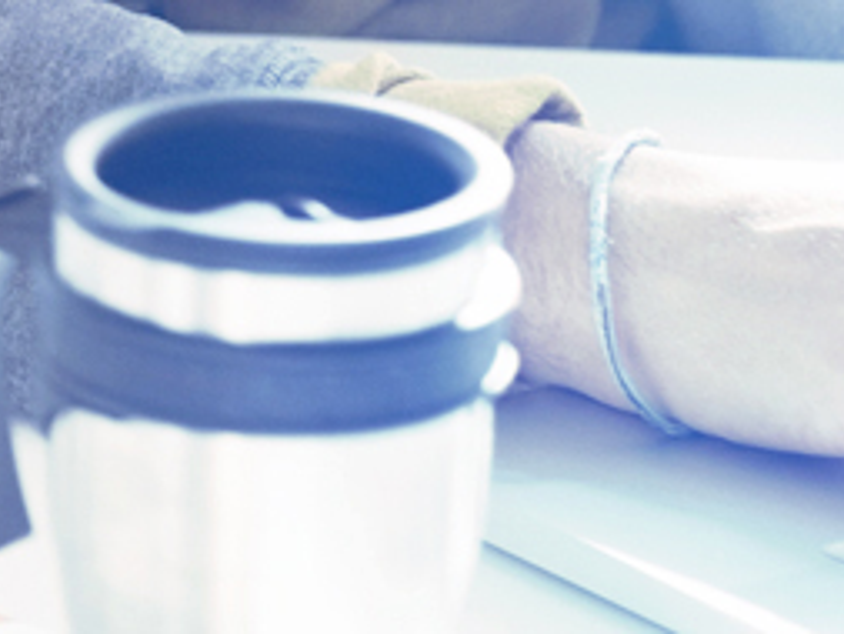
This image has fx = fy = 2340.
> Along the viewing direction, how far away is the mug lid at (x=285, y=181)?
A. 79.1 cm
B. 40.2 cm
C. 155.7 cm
B
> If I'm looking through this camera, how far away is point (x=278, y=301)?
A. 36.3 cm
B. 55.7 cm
A
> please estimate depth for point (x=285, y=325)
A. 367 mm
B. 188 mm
A
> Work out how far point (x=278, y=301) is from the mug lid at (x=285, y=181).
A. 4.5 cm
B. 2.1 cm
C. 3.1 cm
A
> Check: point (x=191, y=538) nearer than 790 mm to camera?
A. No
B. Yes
B
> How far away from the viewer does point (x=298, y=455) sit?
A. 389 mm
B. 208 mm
A
